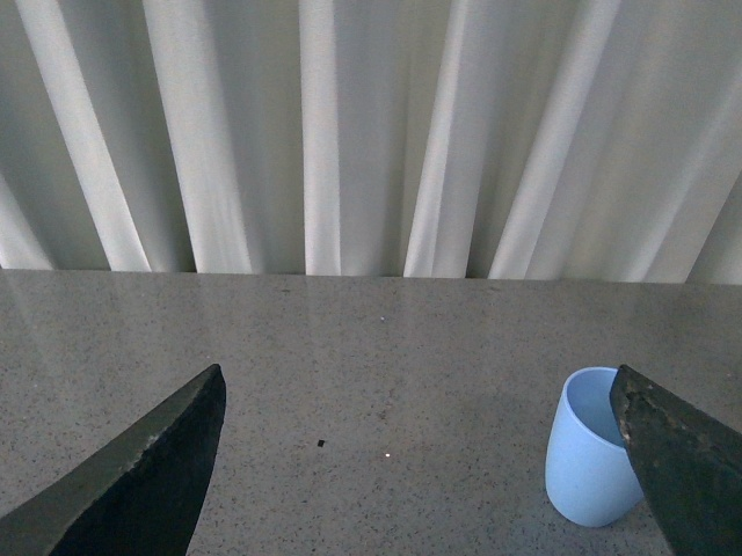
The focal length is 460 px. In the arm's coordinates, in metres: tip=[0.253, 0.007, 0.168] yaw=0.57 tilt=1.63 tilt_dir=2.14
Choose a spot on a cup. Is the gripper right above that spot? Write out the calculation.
Cup: pixel (594, 487)
Where the gripper would land: below the image
Offset right in the image ≈ 0.147 m
Offset up in the image ≈ 0.133 m
Image right, in the arm's axes = (cos(yaw), sin(yaw)) = (cos(0.57), sin(0.57)) = (0.842, 0.540)
Image up, in the arm's axes = (-sin(yaw), cos(yaw)) = (-0.540, 0.842)
Move = offset right * image right + offset up * image up = 0.147 * (0.842, 0.540) + 0.133 * (-0.540, 0.842) = (0.052, 0.191) m
New position = tip + move = (0.253, 0.007) + (0.052, 0.191) = (0.305, 0.198) m
Length of the move = sqrt(0.052^2 + 0.191^2) = 0.198 m
Lined up (within 0.02 m)? 0.198 >= 0.02, so no
